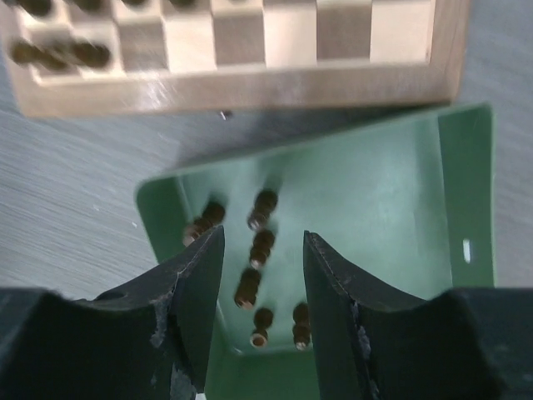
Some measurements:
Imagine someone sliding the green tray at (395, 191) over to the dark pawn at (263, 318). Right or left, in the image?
left
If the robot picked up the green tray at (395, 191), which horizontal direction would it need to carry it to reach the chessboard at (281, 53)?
left
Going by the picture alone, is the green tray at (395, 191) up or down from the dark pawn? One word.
up
